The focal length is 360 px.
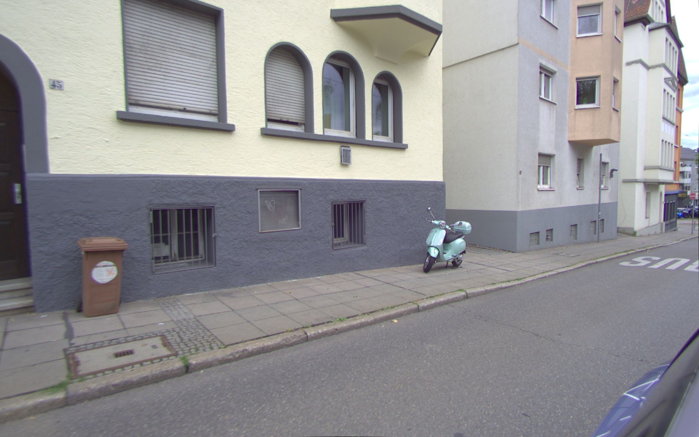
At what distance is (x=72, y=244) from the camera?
4.58 m

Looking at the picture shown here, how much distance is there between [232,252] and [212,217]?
2.09ft

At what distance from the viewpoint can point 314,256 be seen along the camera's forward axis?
23.0ft

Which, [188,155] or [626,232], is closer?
[188,155]

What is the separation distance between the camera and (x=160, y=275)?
206 inches

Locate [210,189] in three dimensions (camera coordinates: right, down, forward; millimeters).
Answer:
(-2122, -375, 5710)

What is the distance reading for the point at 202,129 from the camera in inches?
225

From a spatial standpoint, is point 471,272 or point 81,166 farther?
point 471,272

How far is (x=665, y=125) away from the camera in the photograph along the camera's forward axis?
967 inches

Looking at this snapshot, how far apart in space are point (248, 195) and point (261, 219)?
0.47m

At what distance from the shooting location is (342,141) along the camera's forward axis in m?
7.45

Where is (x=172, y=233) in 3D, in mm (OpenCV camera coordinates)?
(-2783, 296, 5828)

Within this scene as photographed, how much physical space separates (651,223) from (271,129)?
31.6 meters

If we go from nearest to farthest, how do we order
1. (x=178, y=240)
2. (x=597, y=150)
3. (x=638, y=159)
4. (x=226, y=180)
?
(x=178, y=240)
(x=226, y=180)
(x=597, y=150)
(x=638, y=159)

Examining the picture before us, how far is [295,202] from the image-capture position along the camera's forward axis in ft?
22.4

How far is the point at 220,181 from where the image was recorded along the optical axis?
5779 millimetres

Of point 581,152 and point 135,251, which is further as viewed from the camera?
point 581,152

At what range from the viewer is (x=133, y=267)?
501 centimetres

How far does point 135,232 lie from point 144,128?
4.73ft

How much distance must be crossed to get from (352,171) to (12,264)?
5.61 m

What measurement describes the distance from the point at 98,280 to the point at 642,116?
3043cm

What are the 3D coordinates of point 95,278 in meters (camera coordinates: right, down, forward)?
(-3.01, 0.74, 4.35)

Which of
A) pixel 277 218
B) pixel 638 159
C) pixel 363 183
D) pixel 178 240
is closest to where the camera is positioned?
pixel 178 240
